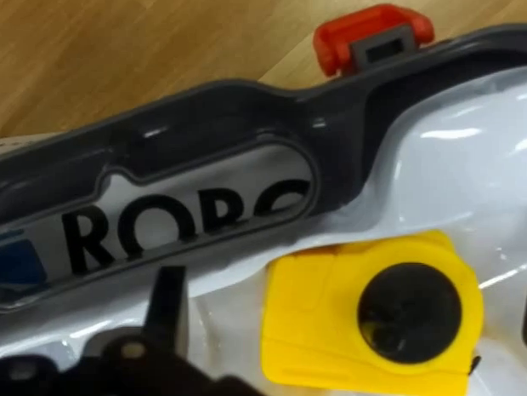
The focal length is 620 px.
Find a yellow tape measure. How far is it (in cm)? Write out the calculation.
Pixel: (311, 321)
Endpoints: (262, 303), (484, 318)
Size in the image = sqrt((484 - 262)^2 + (318 - 303)^2) = 223 px
Real size: about 6.7 cm
Distance from the camera = focal length * real size / size in the image = 620 * 6.7 / 223 = 18.6 cm
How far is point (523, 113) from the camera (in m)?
0.164
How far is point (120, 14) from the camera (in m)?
0.313
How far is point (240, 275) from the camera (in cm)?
18.6
